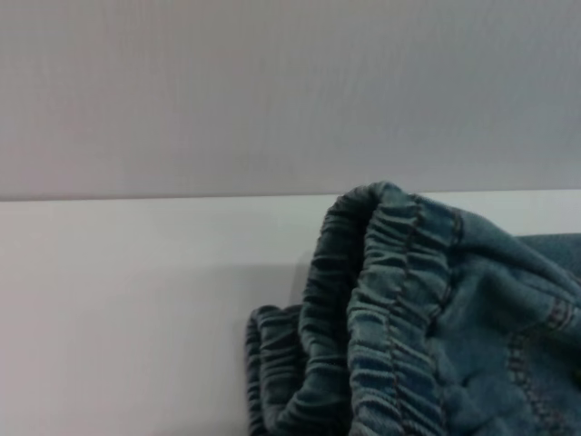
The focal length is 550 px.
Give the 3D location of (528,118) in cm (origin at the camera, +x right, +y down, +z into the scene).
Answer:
(16.7, -7.0, 38.1)

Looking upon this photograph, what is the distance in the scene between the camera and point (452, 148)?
393mm

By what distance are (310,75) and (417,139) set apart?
0.097m

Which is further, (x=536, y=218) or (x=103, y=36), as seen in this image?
(x=536, y=218)

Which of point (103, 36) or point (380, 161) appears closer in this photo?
point (103, 36)

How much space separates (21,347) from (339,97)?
9.26 inches

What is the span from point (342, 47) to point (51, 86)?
169mm

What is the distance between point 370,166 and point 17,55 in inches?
9.18

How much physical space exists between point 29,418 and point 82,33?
20.1 cm

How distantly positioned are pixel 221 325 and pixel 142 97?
14.4 centimetres

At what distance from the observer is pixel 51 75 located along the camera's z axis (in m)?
0.314

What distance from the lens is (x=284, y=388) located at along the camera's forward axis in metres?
0.278

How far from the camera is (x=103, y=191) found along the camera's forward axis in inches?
15.28

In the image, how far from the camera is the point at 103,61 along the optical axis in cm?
31.0

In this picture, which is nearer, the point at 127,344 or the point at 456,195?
the point at 127,344

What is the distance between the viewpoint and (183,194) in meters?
0.401

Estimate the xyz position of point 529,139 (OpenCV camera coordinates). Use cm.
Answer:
(17.4, -5.8, 39.7)

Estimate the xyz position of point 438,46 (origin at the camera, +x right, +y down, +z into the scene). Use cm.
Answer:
(9.0, -10.2, 32.6)

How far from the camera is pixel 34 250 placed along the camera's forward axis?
1.179 feet

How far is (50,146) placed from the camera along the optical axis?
0.352 meters

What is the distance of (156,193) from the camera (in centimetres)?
39.5
